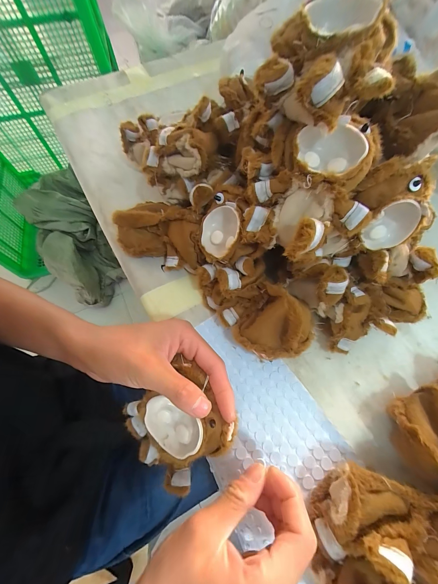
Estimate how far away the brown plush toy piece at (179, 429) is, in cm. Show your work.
Opposite edges: (211, 388), (140, 461)
True span ≈ 10.1 cm
Apparent span = √((211 − 140)² + (461 − 388)²) = 102 px
Focal length ≈ 250 px
Depth = focal length × true span / apparent span = 250 × 10.1 / 102 = 24.8 cm
